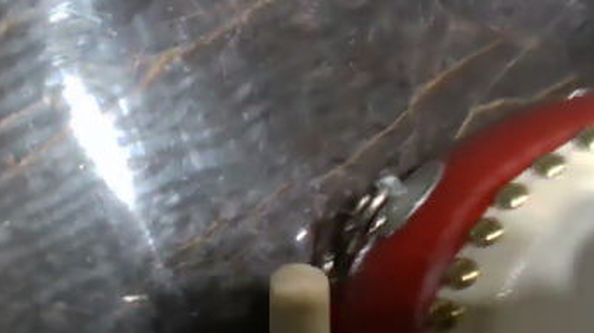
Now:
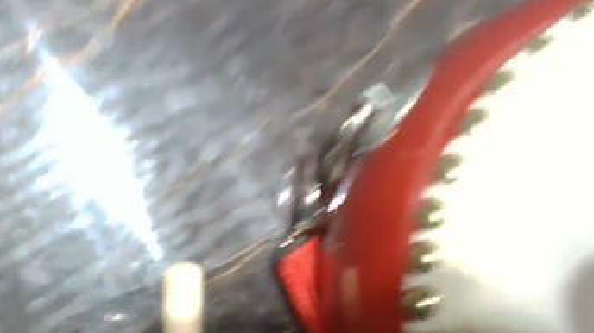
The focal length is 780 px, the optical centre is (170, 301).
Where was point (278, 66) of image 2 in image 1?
[300, 132]
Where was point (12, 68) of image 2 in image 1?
[42, 122]
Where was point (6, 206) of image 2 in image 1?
[30, 251]
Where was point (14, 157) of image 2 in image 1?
[40, 205]
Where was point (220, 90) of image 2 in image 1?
[241, 154]
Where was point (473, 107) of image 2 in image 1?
[485, 216]
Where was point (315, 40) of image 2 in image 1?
[336, 109]
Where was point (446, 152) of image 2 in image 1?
[454, 257]
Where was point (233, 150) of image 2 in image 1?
[252, 211]
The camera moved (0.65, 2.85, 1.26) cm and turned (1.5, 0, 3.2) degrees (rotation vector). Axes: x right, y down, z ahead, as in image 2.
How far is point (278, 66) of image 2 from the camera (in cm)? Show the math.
Same point in image 1: (300, 132)
Lens distortion: small
Corrected for the turn = (300, 132) rotated by (-1.5, 0, -3.2) degrees = (290, 146)
Parallax in y = 146 − 66 = 80 px
Pixels from centre = 146 − 301 = -155 px
Depth = (focal length × move down − pixels from centre × move ahead) / parallax = (780 × 2.85 − (-155) × 1.26) / 80 = (2223 − (-195.3)) / 80 = 2418.3 / 80 = 30.2 cm
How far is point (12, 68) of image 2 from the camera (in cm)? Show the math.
Same point in image 1: (42, 122)
Lens distortion: small
Corrected for the turn = (42, 122) rotated by (-1.5, 0, -3.2) degrees = (34, 151)
Parallax in y = 151 − 68 = 83 px
Pixels from centre = 151 − 301 = -150 px
Depth = (focal length × move down − pixels from centre × move ahead) / parallax = (780 × 2.85 − (-150) × 1.26) / 83 = (2223 − (-189)) / 83 = 2412 / 83 = 29.1 cm
